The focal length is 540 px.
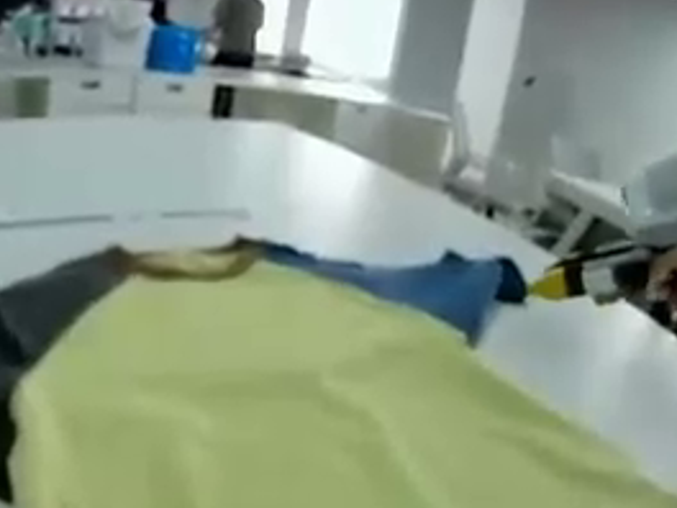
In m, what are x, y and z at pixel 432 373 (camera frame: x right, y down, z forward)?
(0.065, 0.078, 0.363)

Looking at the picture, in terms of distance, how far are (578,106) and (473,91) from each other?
934mm

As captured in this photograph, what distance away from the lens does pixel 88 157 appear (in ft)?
2.293

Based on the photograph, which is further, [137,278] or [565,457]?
[137,278]

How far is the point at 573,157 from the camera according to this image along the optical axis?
2.841m

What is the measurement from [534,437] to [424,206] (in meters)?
0.544

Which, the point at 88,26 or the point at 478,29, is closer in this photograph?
the point at 88,26

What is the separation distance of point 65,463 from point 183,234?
31.6cm

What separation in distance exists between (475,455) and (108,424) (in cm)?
20.3

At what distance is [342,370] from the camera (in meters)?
0.337

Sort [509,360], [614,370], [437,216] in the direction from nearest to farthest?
[509,360], [614,370], [437,216]

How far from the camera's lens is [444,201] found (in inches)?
35.71

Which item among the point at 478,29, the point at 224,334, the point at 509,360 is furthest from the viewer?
the point at 478,29

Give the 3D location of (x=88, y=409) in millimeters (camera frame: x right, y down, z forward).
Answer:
(-122, 75, 240)

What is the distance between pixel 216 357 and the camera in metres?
0.313

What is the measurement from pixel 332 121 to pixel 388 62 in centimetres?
237.1

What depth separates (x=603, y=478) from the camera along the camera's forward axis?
0.300 m

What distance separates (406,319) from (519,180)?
3.498 metres

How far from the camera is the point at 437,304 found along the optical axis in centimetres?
45.5

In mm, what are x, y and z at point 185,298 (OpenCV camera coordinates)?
(-107, 31, 373)

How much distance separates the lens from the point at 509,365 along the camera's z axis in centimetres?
41.6

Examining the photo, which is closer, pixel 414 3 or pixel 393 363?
pixel 393 363

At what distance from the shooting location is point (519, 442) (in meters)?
0.316
